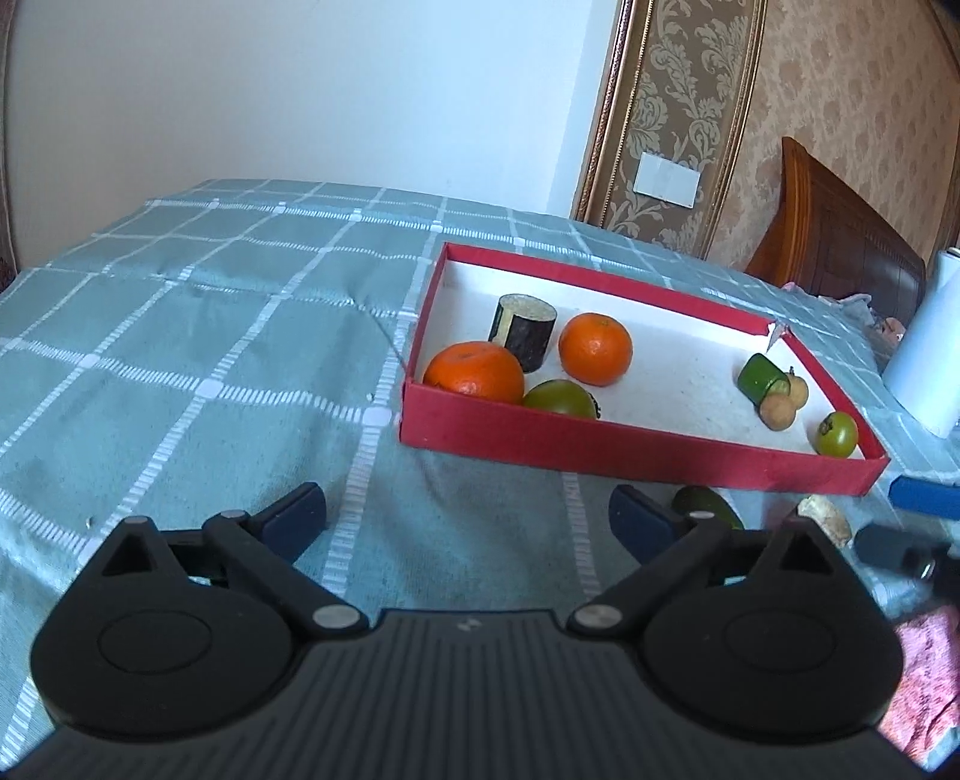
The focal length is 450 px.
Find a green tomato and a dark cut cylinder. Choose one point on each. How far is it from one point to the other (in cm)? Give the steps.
Green tomato: pixel (561, 396), depth ≈ 18.8 cm
Dark cut cylinder: pixel (525, 320), depth ≈ 23.2 cm
Difference in the image plane ≈ 4.0 cm
Depth difference = 23.2 − 18.8 = 4.4 cm
Total distance = √(difference in the image plane² + depth difference²) = √(4.0² + 4.4²) = 5.9 cm
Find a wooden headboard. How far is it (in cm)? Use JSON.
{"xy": [825, 242], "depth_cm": 95.9}
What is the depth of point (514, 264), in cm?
32.9
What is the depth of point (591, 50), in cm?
67.0
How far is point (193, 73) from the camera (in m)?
0.551
